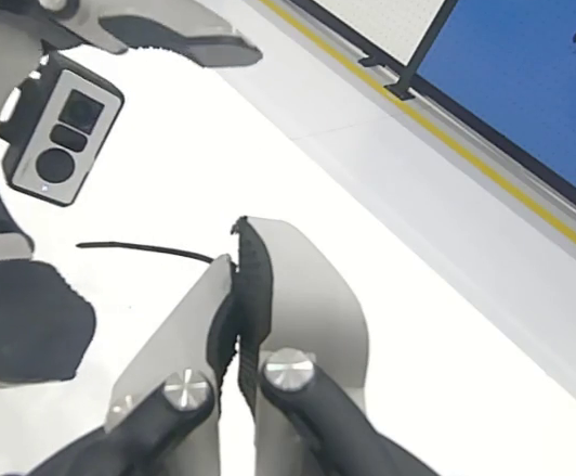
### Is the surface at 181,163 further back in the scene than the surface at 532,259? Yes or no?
No.

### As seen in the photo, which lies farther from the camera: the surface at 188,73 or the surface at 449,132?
I think the surface at 449,132.

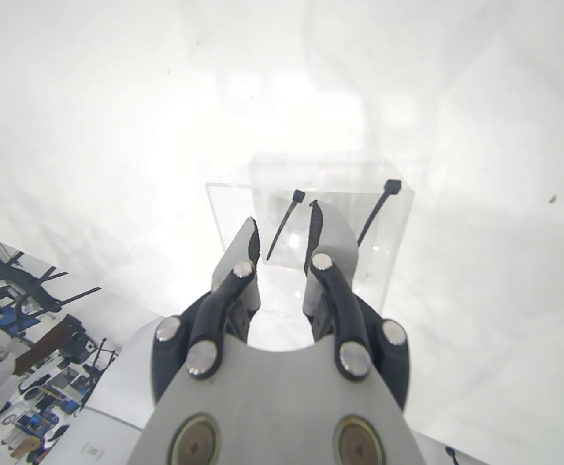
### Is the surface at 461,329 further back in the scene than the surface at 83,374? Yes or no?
No.

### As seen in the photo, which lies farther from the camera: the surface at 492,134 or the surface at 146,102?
I think the surface at 146,102.

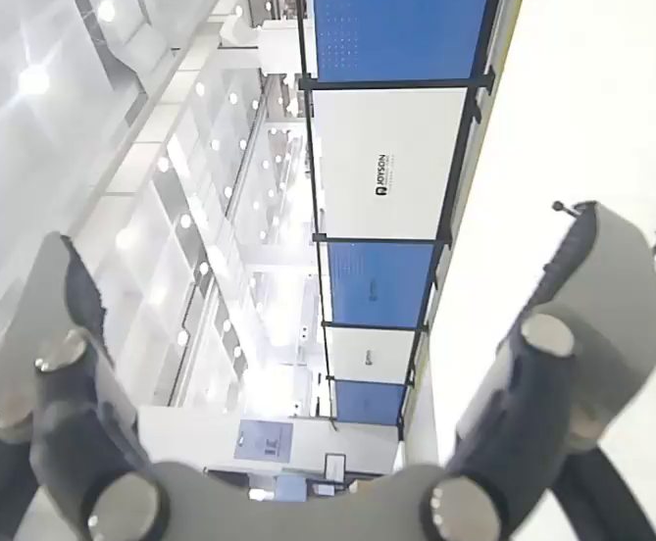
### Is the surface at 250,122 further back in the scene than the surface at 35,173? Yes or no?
Yes.

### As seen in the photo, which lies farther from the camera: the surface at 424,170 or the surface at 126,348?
I think the surface at 126,348.

